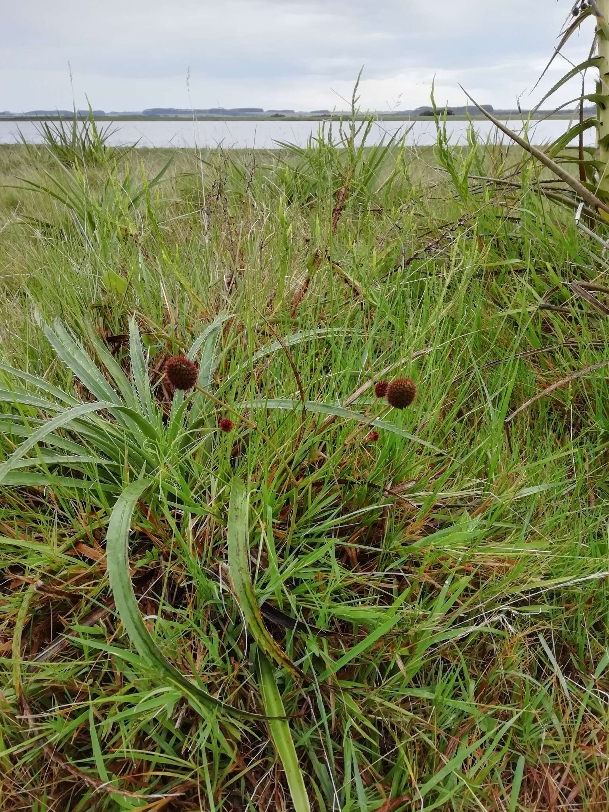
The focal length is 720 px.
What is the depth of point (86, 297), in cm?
123.9
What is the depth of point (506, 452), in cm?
101.2
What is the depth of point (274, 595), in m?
0.822
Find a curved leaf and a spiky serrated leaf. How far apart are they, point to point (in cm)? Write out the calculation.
Curved leaf: at (132, 607), depth ≈ 69.8 cm
Spiky serrated leaf: at (569, 77), depth ≈ 127.7 cm
Offset across the image ≈ 101.0 cm
Depth offset = 127.7 - 69.8 = 57.9 cm
Distance = √(offset across the image² + depth offset²) = √(101.0² + 57.9²) = 116.4 cm
